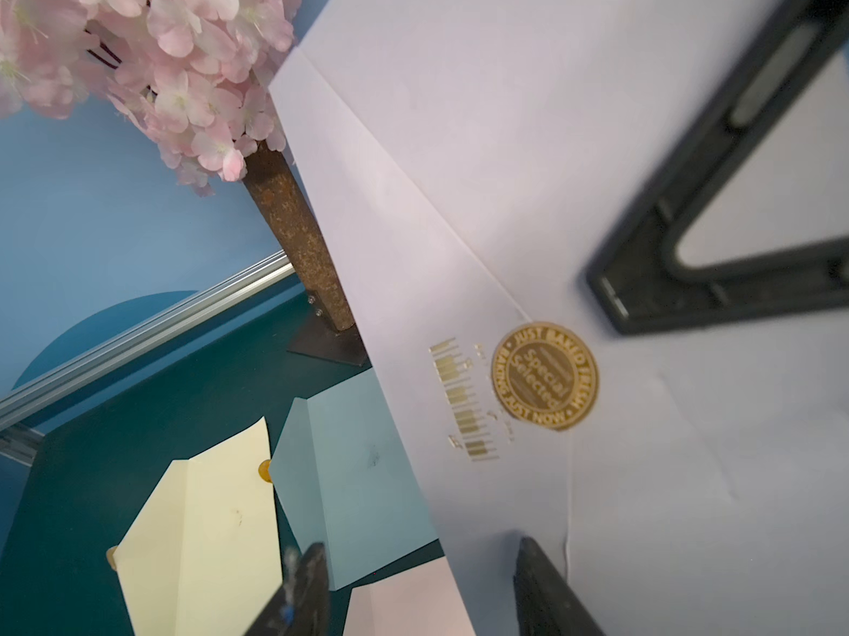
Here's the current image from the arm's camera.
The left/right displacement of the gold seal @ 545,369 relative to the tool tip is 2.8 cm right.
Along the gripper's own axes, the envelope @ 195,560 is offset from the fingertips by 23.3 cm left, 27.0 cm down and 17.7 cm forward.
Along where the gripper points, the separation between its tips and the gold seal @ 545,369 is 0.8 cm.
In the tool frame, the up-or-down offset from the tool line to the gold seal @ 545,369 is 4.5 cm up.
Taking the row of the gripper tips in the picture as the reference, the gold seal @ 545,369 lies above it.
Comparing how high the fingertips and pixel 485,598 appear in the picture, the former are higher.
